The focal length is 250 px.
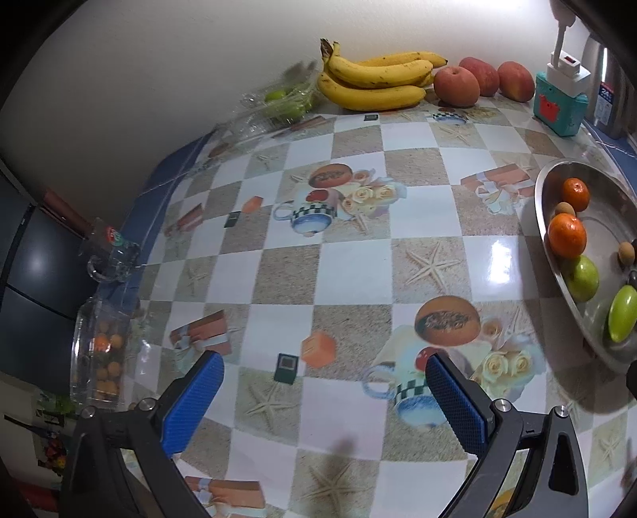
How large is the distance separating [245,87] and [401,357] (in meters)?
0.57

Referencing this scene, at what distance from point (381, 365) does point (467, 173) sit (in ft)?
0.69

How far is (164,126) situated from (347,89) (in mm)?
516

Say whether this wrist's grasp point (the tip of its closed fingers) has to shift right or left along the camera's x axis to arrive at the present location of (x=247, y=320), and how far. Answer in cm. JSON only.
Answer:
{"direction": "left", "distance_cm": 7.2}

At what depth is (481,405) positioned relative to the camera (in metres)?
0.06

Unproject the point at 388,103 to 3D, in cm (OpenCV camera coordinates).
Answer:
(9.5, -25.7, 27.8)

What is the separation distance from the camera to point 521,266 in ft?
0.52

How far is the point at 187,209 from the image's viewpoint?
0.35 meters

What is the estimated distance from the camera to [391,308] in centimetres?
18.7

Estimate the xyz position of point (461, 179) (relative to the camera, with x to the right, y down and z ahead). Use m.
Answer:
(0.144, -0.104, 0.208)

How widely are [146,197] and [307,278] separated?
53.8cm

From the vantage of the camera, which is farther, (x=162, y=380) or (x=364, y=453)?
(x=162, y=380)

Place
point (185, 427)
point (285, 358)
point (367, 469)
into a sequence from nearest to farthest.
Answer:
point (185, 427) → point (367, 469) → point (285, 358)

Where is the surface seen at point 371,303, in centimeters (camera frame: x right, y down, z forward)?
(3.9, 1.9, 19.4)

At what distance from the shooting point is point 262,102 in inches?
15.50

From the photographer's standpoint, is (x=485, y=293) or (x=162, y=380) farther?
(x=162, y=380)

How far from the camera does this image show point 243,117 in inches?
13.49

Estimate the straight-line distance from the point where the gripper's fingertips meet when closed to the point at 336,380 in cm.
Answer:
6.3

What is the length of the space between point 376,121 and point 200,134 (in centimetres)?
47.2

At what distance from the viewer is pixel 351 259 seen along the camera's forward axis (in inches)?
8.51

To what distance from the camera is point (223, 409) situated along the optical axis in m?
0.19

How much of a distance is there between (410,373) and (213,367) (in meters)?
0.13

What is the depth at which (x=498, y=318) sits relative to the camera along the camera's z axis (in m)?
0.15

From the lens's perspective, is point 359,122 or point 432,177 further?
point 359,122

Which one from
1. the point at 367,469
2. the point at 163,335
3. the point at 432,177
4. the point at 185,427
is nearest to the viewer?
the point at 185,427

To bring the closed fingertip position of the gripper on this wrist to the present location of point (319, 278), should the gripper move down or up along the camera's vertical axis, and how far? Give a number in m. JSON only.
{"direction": "up", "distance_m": 0.036}

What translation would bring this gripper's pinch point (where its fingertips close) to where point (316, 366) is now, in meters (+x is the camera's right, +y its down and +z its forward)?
(-0.005, 0.033, 0.056)
